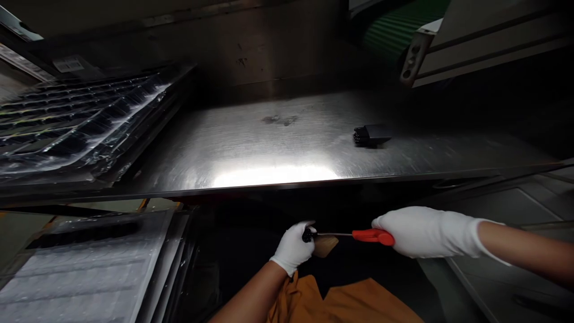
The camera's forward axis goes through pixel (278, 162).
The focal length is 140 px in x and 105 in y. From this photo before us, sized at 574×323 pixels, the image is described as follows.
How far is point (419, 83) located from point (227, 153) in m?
0.366

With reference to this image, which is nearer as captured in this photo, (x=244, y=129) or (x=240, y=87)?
(x=244, y=129)

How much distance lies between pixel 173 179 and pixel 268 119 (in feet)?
0.923

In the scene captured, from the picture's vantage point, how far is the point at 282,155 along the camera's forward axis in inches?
11.05

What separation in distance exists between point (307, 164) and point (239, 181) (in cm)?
12.9

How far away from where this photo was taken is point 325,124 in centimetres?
32.6

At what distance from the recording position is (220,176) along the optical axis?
0.878 ft

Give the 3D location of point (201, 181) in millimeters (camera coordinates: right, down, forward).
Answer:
(-145, 47, 268)

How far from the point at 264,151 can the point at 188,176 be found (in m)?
0.163

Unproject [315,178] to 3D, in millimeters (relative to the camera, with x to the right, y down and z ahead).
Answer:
(62, 35, 240)

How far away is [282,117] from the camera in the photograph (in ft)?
1.221

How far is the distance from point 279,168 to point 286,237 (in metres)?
0.241

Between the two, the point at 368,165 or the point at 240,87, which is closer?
the point at 368,165

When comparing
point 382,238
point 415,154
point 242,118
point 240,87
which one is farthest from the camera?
point 240,87

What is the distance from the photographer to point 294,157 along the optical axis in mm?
274

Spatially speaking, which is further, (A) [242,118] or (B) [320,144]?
(A) [242,118]

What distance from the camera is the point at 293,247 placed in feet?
1.040

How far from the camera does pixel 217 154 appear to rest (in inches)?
12.22

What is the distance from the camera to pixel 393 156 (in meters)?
0.247

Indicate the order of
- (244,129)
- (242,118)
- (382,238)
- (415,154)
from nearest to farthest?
1. (382,238)
2. (415,154)
3. (244,129)
4. (242,118)

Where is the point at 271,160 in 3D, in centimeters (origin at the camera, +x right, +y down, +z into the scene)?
(-1.4, -0.4, 27.7)

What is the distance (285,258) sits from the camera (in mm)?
300

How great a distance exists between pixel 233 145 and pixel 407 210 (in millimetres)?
357
